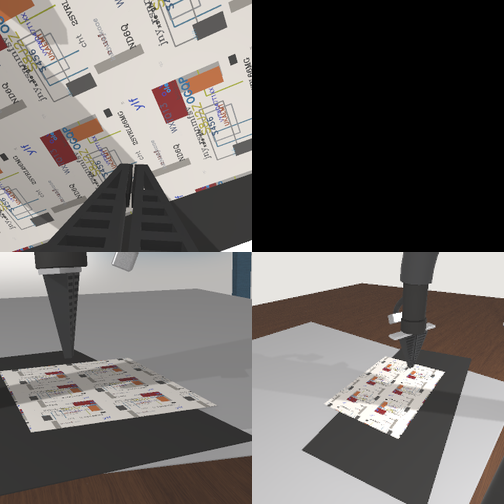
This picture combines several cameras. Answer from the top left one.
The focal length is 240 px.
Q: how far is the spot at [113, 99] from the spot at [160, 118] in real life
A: approx. 34 mm
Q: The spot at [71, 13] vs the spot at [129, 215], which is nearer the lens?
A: the spot at [71, 13]
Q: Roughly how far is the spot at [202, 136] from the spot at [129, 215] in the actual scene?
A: approx. 87 mm
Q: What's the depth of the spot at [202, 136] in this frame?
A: approx. 164 mm
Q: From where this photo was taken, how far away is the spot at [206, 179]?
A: approx. 177 mm
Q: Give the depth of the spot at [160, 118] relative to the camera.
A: approx. 161 mm
